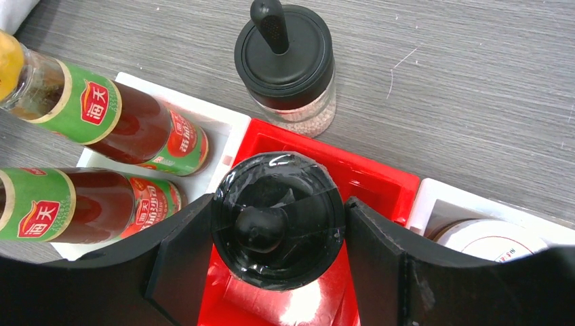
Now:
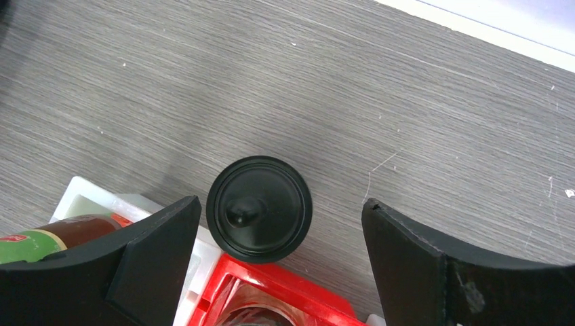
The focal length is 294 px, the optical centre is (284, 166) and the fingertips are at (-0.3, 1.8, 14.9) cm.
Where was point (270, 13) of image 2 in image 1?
out of view
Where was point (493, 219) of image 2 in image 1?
[528, 97]
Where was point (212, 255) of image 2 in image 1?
[244, 120]
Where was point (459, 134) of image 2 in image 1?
[481, 22]
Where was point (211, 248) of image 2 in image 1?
[242, 114]
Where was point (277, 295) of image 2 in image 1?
[308, 154]
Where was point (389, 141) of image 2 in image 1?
[408, 38]
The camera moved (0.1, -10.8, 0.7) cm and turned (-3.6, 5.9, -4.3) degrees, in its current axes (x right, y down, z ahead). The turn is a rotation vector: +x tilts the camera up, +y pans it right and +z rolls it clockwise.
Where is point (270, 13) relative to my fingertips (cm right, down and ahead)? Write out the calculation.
Match in image 1: out of view, so can't triangulate
Depth ≈ 29.2 cm
Right of the camera = (x − centre x) × depth ÷ focal length = (270 − 284) × 29.2 ÷ 294 = -1.4 cm
Down from the camera = (y − centre y) × depth ÷ focal length = (13 − 166) × 29.2 ÷ 294 = -15.2 cm
From the fingertips = (right, down, depth) − fingertips = (-1.4, -15.2, 29.2) − (-0.3, 1.8, 14.9) = (-1.1, -17.0, 14.3) cm
Between the fingers? no
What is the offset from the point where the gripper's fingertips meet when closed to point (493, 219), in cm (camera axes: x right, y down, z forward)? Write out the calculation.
Match in image 1: (528, 97)
Lens distortion: small
Without the rotation = (528, 97) rotated by (3.6, -5.9, 4.3) degrees = (488, 100)
Shift in y = 100 − 219 = -119 px
Pixels from centre = 100 − 166 = -66 px
Depth = (focal length × move down − pixels from centre × move ahead) ÷ shift = (294 × (-10.8) − (-66) × 0.7) ÷ (-119) = (-3175.2 − (-46.2)) ÷ (-119) = -3129 ÷ (-119) = 26.3 cm
Right of the camera ≈ 19.0 cm
Down from the camera ≈ 4.7 cm
From the fingertips = (right, down, depth) − fingertips = (19.0, 4.7, 26.3) − (-0.3, 1.8, 14.9) = (19.3, 2.9, 11.4) cm
Between the fingers? no
